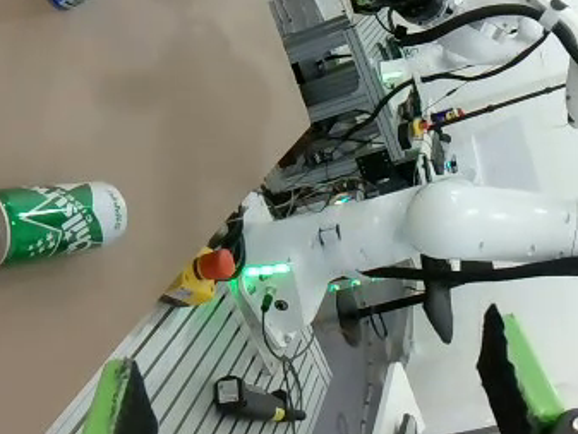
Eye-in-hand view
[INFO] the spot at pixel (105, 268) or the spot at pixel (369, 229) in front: The spot at pixel (105, 268)
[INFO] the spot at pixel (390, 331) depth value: 405.7 centimetres
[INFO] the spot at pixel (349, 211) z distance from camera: 96.0 centimetres
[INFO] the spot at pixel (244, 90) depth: 86.8 centimetres
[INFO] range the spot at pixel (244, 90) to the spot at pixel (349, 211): 25.0 centimetres
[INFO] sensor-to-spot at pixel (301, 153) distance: 304.6 centimetres
